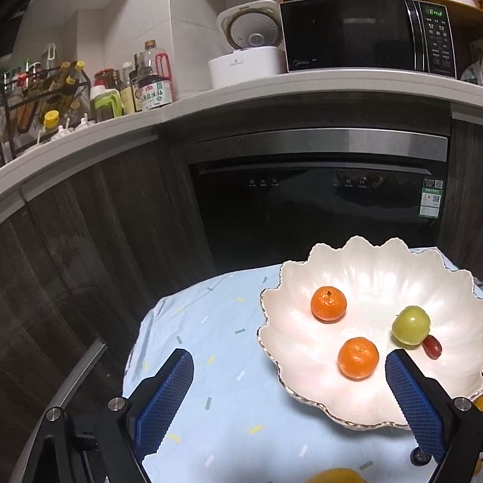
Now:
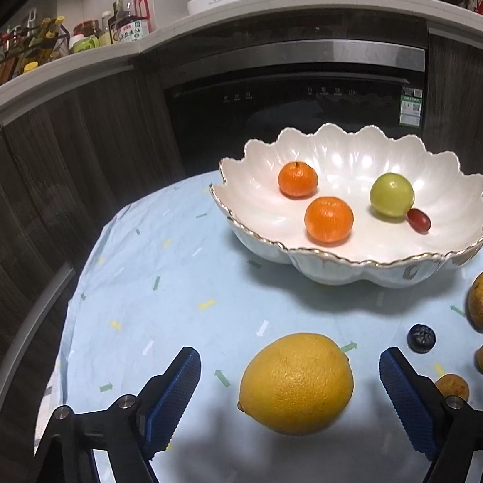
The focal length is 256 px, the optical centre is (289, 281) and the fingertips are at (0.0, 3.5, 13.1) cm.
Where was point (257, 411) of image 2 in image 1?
out of view
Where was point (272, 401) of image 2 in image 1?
out of view
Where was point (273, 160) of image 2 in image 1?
[307, 284]
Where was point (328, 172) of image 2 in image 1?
[356, 292]
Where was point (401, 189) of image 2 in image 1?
[419, 323]
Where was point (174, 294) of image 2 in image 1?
[225, 416]
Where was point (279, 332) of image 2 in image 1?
[316, 456]
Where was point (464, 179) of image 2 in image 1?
[476, 302]
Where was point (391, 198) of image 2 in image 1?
[411, 331]
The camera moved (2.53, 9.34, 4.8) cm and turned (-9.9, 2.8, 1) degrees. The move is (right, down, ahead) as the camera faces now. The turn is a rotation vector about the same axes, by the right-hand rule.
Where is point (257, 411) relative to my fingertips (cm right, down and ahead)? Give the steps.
In image 1: out of view, so can't triangulate
Depth by eye ≈ 11.5 cm
Right of the camera ≈ -1.6 cm
Down from the camera ≈ 6.5 cm
Offset = (right, down, depth) - fingertips = (-1.6, 6.5, 11.5) - (0.0, 3.5, 13.1) = (-1.6, 3.0, -1.6) cm
Between the fingers? no
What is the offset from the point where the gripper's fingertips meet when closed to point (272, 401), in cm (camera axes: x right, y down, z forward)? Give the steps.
In image 1: out of view, so can't triangulate
Depth by eye ≈ 11.2 cm
Right of the camera ≈ -0.8 cm
Down from the camera ≈ 5.7 cm
Offset = (right, down, depth) - fingertips = (-0.8, 5.7, 11.2) - (0.0, 3.5, 13.1) = (-0.8, 2.2, -1.9) cm
Between the fingers? maybe
